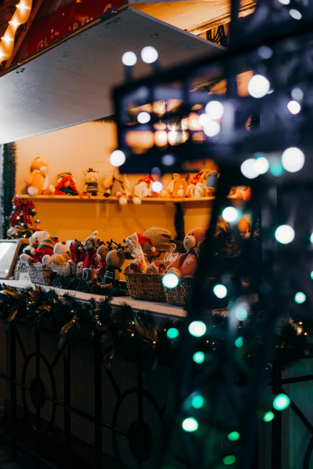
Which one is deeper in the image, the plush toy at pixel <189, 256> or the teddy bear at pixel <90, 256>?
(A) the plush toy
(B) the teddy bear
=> B
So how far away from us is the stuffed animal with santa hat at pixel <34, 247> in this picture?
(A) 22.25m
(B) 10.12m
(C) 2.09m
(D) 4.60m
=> D
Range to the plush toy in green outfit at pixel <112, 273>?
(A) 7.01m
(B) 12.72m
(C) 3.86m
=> C
